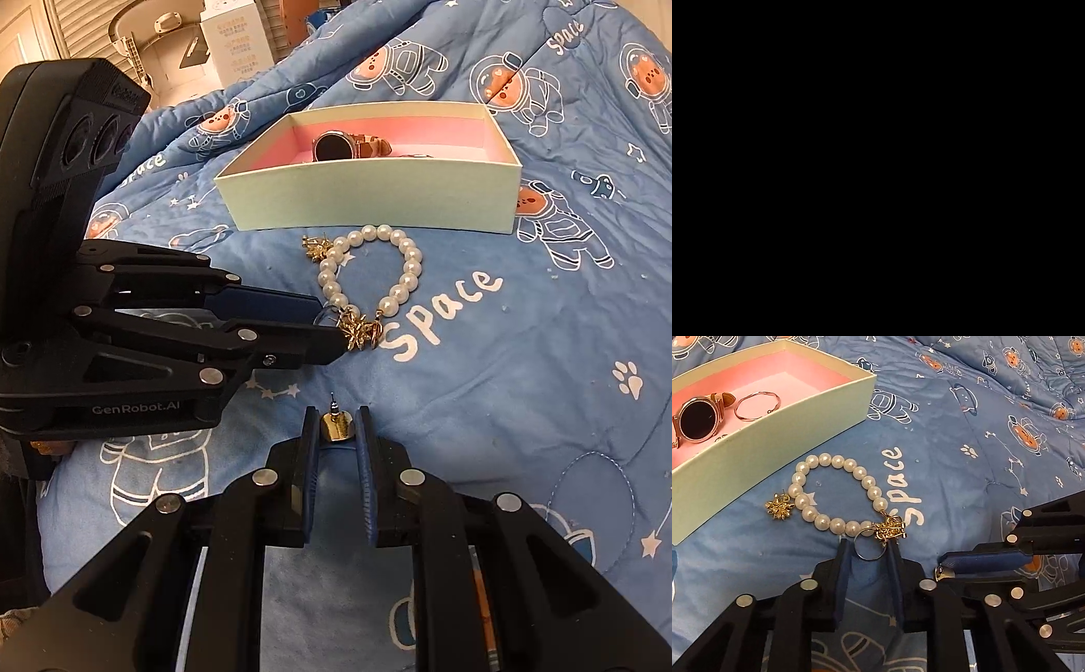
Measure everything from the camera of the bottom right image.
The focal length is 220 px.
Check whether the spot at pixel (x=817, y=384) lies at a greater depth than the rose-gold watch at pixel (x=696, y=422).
Yes
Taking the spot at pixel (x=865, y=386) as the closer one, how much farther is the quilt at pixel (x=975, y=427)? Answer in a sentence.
Along the optical axis, the quilt at pixel (x=975, y=427) is offset behind the spot at pixel (x=865, y=386) by 9 cm.
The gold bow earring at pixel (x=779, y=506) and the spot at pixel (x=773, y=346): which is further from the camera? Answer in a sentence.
Of the gold bow earring at pixel (x=779, y=506) and the spot at pixel (x=773, y=346), the one with the larger depth is the spot at pixel (x=773, y=346).
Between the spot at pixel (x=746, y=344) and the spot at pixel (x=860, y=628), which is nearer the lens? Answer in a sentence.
Comparing the spot at pixel (x=860, y=628) with the spot at pixel (x=746, y=344), the nearer to the camera is the spot at pixel (x=860, y=628).
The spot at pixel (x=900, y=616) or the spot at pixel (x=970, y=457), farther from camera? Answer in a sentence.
Of the pair the spot at pixel (x=900, y=616) and the spot at pixel (x=970, y=457), the one farther out is the spot at pixel (x=970, y=457).
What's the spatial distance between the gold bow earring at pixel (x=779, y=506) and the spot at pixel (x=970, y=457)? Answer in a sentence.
The spot at pixel (x=970, y=457) lies at a distance from the gold bow earring at pixel (x=779, y=506) of about 18 cm.
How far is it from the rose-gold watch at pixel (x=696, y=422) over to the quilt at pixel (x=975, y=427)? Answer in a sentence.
The Euclidean distance from the rose-gold watch at pixel (x=696, y=422) to the quilt at pixel (x=975, y=427) measures 31 cm.
